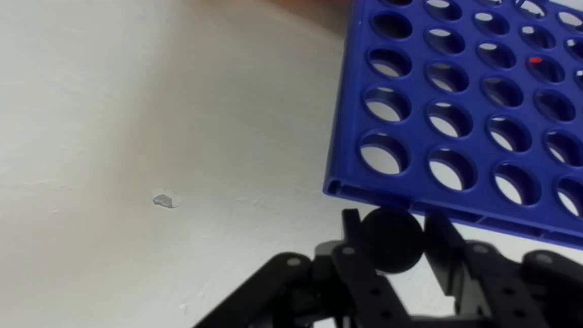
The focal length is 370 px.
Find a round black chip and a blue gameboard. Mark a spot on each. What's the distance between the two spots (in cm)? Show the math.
Round black chip: at (393, 243), depth ≈ 16.9 cm
Blue gameboard: at (418, 161), depth ≈ 17.5 cm
Gap across the image ≈ 3.9 cm
Depth gap = 17.5 - 16.9 = 0.6 cm
Distance = sqrt(gap across the image^2 + depth gap^2) = sqrt(3.9^2 + 0.6^2) = 3.9 cm
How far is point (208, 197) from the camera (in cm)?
26.6
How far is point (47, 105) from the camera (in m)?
0.25
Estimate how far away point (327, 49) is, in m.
0.38
